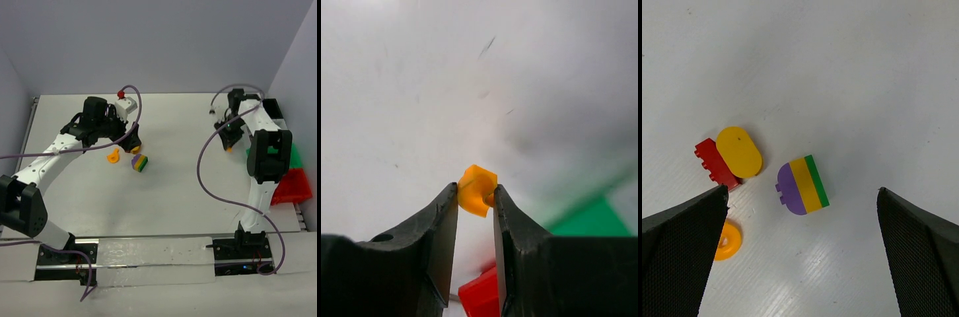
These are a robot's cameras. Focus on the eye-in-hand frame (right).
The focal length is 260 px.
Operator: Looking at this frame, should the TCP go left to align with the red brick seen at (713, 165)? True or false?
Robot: True
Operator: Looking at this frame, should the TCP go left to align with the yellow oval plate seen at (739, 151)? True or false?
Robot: True
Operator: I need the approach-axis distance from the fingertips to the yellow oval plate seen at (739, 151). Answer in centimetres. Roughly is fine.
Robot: Around 11 cm to go.
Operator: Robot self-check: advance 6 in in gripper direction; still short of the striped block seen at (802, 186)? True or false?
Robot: False
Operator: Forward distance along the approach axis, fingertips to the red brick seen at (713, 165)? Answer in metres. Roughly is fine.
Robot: The red brick seen at (713, 165) is 0.10 m ahead.
